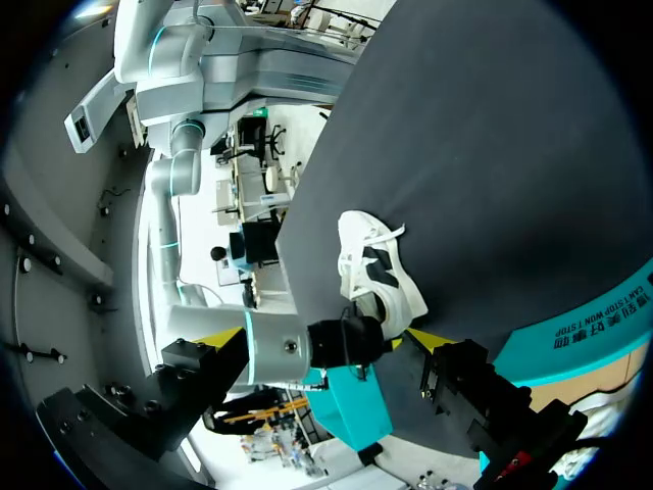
Q: For the white shoe at (383, 277) and the point at (190, 238), which is farther from the camera? Answer in a sentence.
A: The point at (190, 238) is the more distant one.
Q: Say which is more distant from the camera: the point at (320, 212) or the point at (140, 247). Answer in a sentence.
A: The point at (140, 247) is more distant.
Q: Which is at a greater distance from the camera, the point at (398, 370) or the point at (250, 88)? Answer in a sentence.
A: The point at (250, 88) is deeper.
Q: Quick check: how far is the point at (358, 345) from the point at (250, 88)? Tell me briefly.
A: Close to 0.847m.
Q: Calculate the distance from the point at (320, 212) to the white shoe at (383, 277). Tell me briefly.
A: Around 0.381m, point to point.
